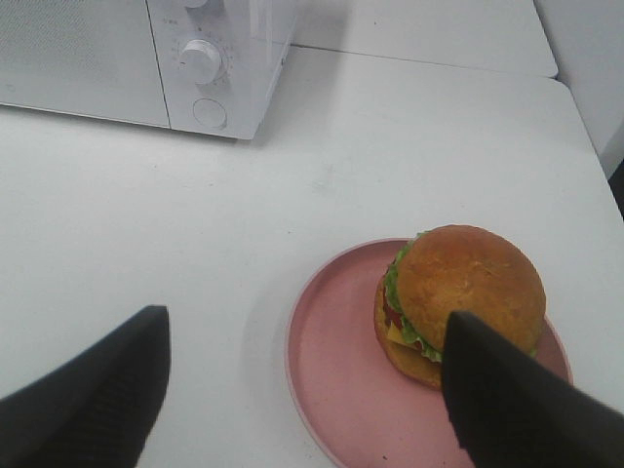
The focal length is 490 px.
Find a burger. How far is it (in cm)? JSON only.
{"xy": [458, 297], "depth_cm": 28.9}
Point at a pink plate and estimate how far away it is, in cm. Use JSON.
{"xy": [331, 381], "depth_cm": 35.4}
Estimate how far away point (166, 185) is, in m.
0.49
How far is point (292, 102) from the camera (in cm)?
60.2
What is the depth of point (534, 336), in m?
0.29
